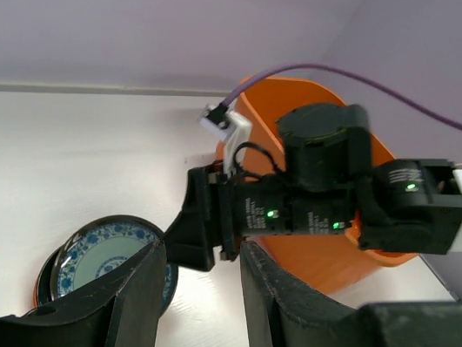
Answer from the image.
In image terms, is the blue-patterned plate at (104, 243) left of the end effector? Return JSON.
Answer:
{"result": true}
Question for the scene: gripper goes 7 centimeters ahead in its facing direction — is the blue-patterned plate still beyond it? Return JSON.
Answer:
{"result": true}
